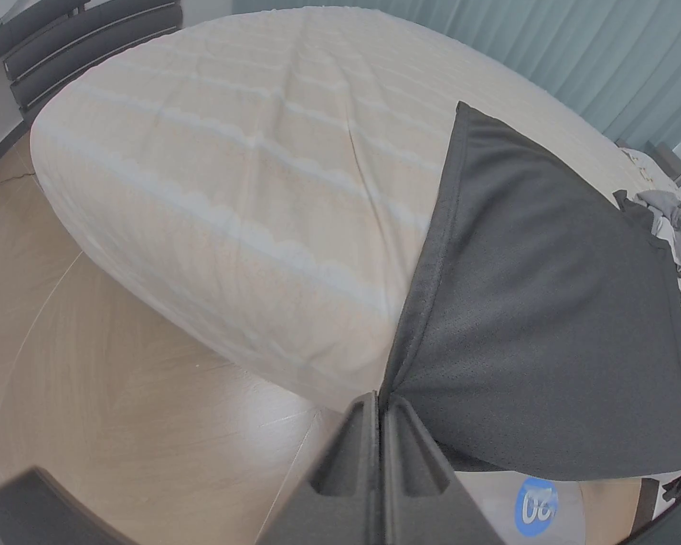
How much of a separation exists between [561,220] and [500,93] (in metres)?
0.463

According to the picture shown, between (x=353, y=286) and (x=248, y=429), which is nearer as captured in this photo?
(x=353, y=286)

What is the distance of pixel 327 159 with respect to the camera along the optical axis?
0.647 feet

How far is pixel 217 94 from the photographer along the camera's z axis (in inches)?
8.86

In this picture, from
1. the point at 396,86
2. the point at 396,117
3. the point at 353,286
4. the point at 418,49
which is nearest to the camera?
the point at 353,286

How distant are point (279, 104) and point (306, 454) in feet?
1.886

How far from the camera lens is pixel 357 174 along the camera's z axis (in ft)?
0.634

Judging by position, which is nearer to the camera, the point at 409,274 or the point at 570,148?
the point at 409,274

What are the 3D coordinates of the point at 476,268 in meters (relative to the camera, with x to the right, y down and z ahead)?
(0.095, -0.003, 0.158)

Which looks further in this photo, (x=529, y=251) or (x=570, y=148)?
(x=570, y=148)

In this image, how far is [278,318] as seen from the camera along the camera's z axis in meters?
0.154

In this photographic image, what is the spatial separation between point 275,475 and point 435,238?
1.748 ft

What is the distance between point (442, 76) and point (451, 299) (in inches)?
19.19

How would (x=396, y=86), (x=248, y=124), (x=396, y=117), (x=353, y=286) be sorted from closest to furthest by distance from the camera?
(x=353, y=286) < (x=248, y=124) < (x=396, y=117) < (x=396, y=86)

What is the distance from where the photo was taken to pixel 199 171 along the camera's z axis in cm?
17.2

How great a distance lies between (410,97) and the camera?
0.291m

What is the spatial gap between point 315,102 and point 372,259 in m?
0.201

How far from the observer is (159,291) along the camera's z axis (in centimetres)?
21.6

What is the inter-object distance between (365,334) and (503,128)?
0.304 metres

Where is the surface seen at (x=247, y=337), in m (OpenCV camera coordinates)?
(-0.072, 0.050, 0.186)

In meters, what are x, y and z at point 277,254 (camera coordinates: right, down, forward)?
(-0.039, -0.011, 0.153)

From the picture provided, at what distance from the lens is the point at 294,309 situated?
0.491ft

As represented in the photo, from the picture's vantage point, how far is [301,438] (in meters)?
0.449
